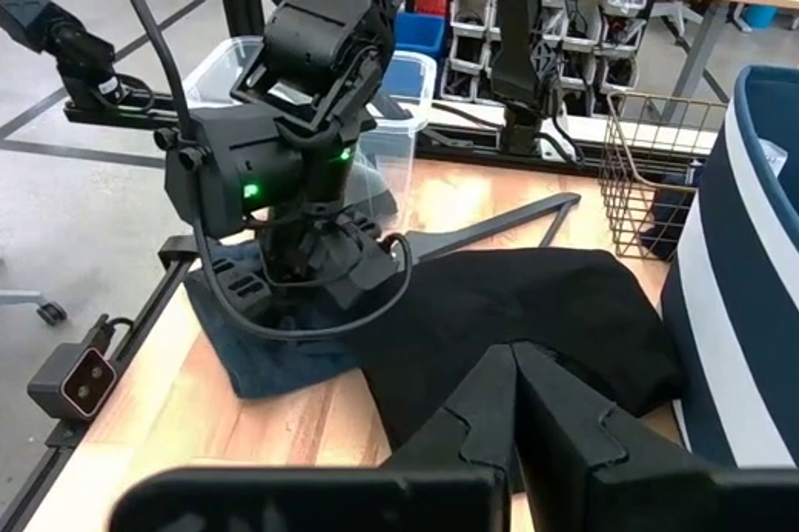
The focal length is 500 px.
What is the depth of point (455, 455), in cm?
6.0
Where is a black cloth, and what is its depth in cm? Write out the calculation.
Location: (555, 299)
Opposite edges: (358, 359), (658, 319)
Apparent size = √((658 − 358)² + (359 − 319)²) = 303 px
Actual size ≈ 26.9 cm
Depth = focal length × actual size ÷ apparent size = 500 × 26.9 ÷ 303 = 44.4 cm
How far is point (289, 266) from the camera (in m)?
0.413
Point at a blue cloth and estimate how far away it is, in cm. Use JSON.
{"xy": [271, 368], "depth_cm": 43.0}
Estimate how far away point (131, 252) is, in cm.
168.3
